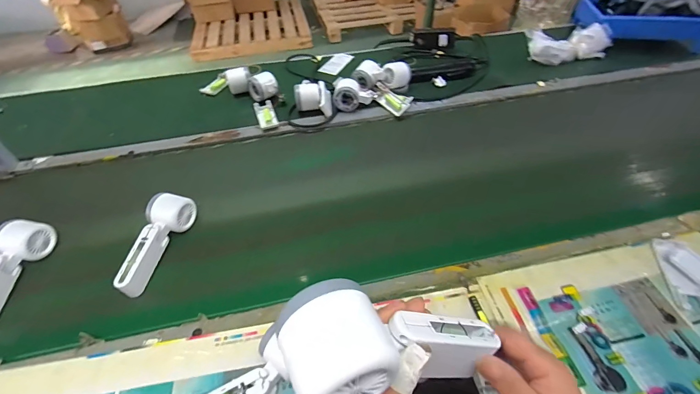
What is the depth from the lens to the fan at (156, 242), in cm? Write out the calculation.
Edge pixels: (185, 196), (117, 289)
Physical size across the view ≈ 17.8 cm
Size in the image = √((185 - 117)² + (289 - 196)²) = 115 px
Focal length ≈ 340 px
Depth = focal length × physical size / size in the image = 340 × 17.8 / 115 = 52.6 cm
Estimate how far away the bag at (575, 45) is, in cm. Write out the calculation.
Edge pixels: (528, 49), (612, 40)
Physical size across the view ≈ 23.0 cm
Size in the image = √((612 - 528)² + (49 - 40)²) = 84 px
Depth = focal length × physical size / size in the image = 340 × 23.0 / 84 = 93.1 cm
